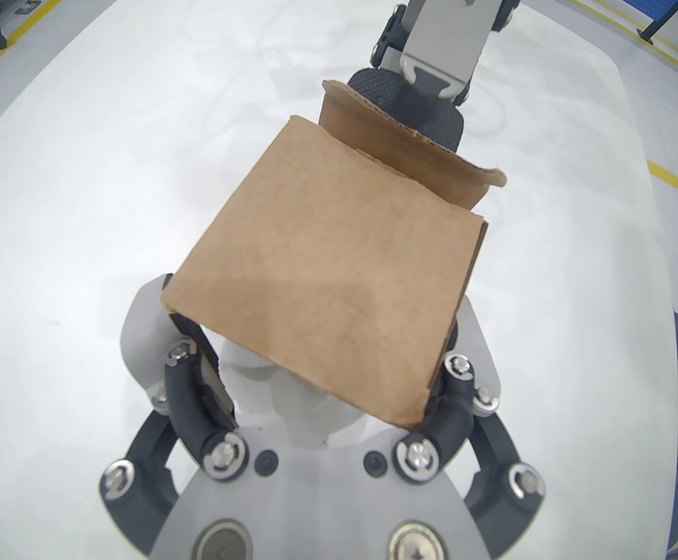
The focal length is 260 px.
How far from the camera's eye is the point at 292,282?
74 millimetres

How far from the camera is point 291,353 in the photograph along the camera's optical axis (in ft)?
0.221

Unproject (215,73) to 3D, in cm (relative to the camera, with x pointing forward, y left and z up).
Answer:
(19.5, 8.8, 16.9)

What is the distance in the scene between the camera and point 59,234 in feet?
0.476

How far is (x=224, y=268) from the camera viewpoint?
72 mm

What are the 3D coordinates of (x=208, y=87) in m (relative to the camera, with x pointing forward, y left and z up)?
(0.190, 0.091, 0.153)

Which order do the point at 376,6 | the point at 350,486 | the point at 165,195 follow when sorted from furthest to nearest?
the point at 376,6
the point at 165,195
the point at 350,486

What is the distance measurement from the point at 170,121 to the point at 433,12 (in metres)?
0.183

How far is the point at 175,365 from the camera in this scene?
0.250 ft

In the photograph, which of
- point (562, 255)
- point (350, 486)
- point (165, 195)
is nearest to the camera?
point (350, 486)

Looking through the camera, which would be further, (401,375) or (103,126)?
(103,126)

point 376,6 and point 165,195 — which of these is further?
point 376,6

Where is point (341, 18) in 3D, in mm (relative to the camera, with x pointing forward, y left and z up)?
(234, -17, 262)

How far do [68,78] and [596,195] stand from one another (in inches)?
18.51

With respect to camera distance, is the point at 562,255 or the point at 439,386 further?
the point at 562,255

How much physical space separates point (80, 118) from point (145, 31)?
0.108m

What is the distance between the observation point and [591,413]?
0.160 meters

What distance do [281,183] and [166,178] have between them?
12.8cm

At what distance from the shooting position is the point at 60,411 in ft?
0.393

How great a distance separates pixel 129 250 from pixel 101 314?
40mm

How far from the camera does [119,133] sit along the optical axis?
170 millimetres

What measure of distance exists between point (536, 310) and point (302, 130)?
197 mm

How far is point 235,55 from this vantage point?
204 millimetres
